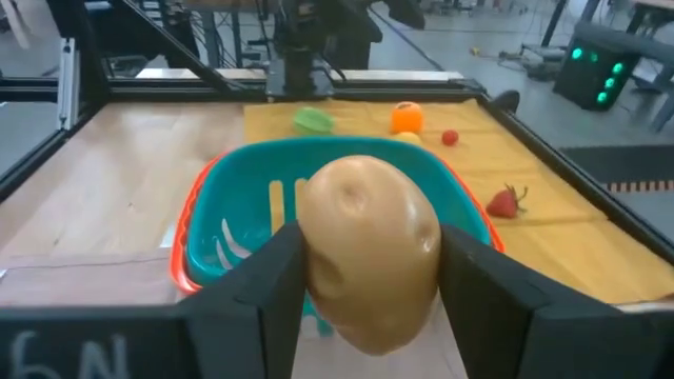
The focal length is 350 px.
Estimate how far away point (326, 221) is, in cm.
9.5
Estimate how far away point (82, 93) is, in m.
0.576
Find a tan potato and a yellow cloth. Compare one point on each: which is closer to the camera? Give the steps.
Tan potato: pixel (365, 214), depth: about 9.2 cm
Yellow cloth: pixel (562, 240), depth: about 40.2 cm
Depths: 9.2 < 40.2
Closer: tan potato
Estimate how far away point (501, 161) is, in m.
0.522
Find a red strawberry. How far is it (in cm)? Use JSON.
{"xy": [503, 208], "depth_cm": 41.3}
